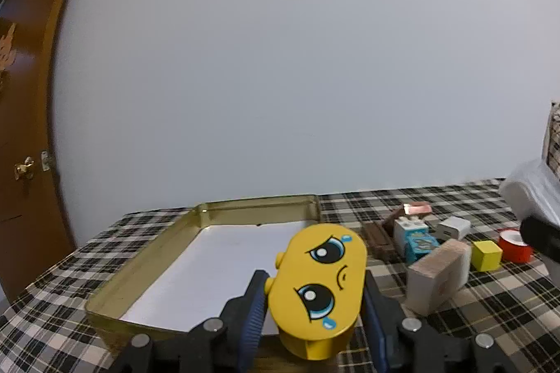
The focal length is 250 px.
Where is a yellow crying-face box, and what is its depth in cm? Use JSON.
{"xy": [316, 291], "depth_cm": 8.7}
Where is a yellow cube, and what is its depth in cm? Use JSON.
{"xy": [485, 257], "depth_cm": 21.7}
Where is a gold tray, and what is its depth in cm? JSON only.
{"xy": [274, 367], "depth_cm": 11.8}
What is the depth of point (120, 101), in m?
0.452
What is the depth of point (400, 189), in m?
0.564
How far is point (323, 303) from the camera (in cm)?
8.4
